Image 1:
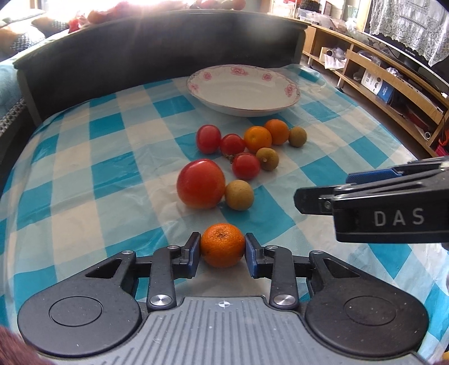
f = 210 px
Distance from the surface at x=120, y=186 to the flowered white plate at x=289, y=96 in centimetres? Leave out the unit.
27.9

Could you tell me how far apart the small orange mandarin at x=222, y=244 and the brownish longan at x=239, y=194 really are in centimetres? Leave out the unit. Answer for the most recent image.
5.9

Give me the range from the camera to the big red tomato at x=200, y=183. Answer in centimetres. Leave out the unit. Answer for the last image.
16.8

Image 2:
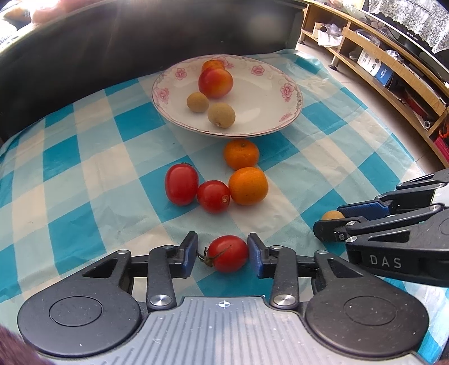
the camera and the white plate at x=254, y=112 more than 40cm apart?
no

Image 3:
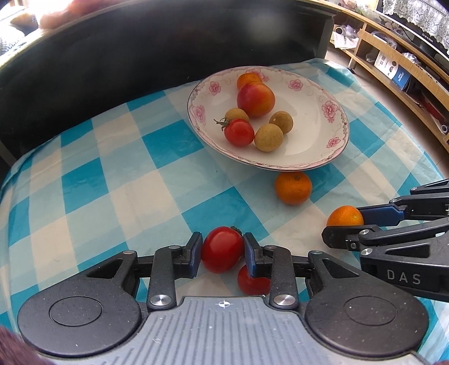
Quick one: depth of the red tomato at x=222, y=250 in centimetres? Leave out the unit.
13.3

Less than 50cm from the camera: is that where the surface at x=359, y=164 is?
yes

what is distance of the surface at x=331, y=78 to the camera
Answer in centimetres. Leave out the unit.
30.0

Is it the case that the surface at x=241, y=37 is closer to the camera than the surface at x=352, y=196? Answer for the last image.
no

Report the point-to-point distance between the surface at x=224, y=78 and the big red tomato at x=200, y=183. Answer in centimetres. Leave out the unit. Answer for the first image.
26.8

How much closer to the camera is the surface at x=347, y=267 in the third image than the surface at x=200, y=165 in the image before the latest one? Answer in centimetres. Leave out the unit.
12.7

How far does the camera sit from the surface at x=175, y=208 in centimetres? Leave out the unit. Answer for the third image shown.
17.9

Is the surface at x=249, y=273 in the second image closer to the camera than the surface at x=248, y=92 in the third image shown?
yes

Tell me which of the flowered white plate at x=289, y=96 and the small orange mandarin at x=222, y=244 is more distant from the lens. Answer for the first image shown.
flowered white plate

